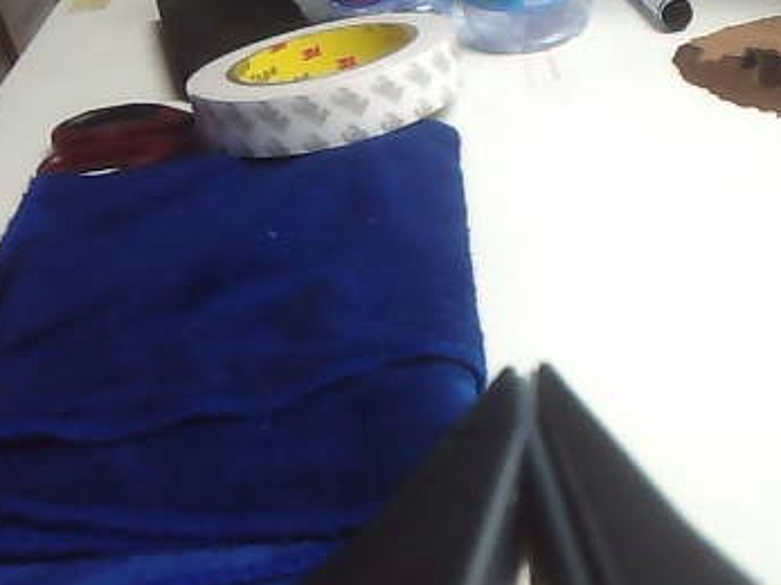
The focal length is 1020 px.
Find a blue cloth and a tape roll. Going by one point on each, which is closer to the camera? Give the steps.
Blue cloth: at (79, 455), depth ≈ 27.9 cm
Tape roll: at (338, 84), depth ≈ 39.5 cm
Compare the depths: 27.9 < 39.5
Closer to the camera: blue cloth
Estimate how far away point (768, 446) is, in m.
0.282
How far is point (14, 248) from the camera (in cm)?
37.1
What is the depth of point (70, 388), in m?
0.298
